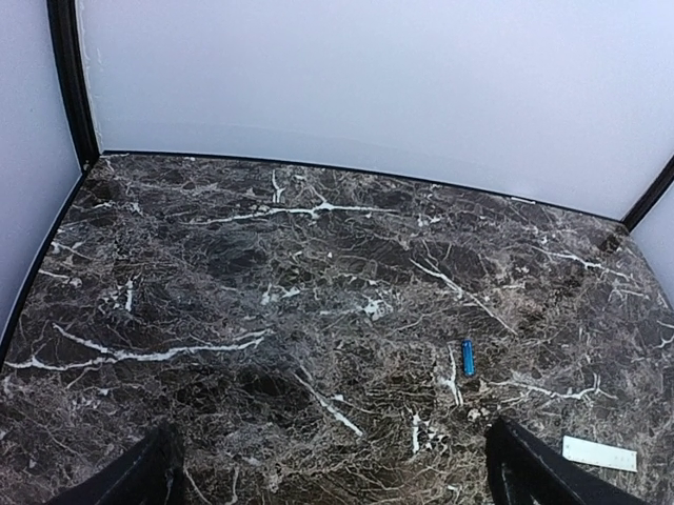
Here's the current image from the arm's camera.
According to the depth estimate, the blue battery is 37.2 cm from the camera.
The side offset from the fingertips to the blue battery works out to 15.0 cm to the right.
